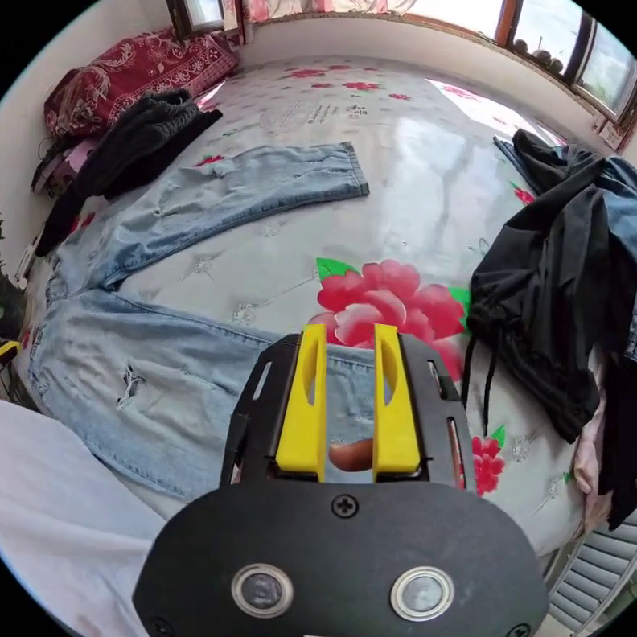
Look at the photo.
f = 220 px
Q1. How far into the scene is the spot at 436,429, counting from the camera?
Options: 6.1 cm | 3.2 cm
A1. 6.1 cm

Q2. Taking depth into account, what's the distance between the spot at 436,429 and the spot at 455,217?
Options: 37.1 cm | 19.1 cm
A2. 37.1 cm

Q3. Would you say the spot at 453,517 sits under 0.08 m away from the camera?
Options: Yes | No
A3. Yes

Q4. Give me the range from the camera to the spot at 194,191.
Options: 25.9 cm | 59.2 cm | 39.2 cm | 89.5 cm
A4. 39.2 cm

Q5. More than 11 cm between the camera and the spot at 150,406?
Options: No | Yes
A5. Yes

